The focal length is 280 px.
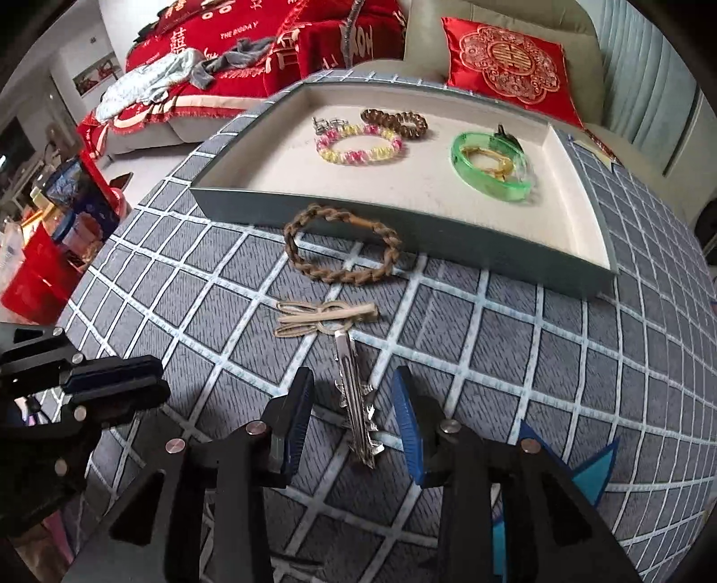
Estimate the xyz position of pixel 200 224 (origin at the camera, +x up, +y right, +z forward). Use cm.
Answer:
(6.5, -12.1, 19.0)

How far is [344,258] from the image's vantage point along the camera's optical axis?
0.529 ft

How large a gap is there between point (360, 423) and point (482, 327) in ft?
0.26

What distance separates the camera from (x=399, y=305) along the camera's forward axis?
145 millimetres

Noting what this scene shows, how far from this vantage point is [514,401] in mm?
116

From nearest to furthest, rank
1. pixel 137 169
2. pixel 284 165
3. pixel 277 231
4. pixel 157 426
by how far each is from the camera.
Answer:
1. pixel 157 426
2. pixel 277 231
3. pixel 284 165
4. pixel 137 169

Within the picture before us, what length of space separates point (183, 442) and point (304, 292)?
0.10 metres

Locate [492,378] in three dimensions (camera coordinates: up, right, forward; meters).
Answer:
(-0.036, 0.071, 0.123)

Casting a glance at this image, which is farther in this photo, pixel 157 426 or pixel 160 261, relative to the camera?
pixel 160 261

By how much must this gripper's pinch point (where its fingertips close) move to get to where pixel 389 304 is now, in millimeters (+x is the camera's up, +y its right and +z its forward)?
(37, 19, 16)

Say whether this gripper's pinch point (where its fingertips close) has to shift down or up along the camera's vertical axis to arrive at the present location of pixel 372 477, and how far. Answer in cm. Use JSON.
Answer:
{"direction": "down", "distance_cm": 4.1}

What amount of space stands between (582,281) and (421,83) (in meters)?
0.37

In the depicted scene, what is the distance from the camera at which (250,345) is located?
14.1cm

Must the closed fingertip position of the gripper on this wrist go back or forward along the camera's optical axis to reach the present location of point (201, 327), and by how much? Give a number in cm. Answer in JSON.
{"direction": "forward", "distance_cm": 1.9}

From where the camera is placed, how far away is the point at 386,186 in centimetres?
18.3

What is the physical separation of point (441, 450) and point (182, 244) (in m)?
0.22

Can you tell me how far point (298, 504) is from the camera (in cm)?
10.3

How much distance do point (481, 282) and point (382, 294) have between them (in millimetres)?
59

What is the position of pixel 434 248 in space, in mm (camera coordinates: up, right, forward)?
(33, 47, 148)

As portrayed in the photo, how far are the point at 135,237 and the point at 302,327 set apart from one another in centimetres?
20.9

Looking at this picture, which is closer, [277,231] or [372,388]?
[372,388]

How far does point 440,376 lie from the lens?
126 mm

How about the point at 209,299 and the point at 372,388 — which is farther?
the point at 209,299

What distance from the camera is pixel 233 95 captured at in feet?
2.45

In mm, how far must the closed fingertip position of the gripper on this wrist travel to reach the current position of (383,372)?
15

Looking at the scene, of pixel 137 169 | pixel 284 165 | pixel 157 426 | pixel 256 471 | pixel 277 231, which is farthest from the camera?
pixel 137 169

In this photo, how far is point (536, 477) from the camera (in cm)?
5.1
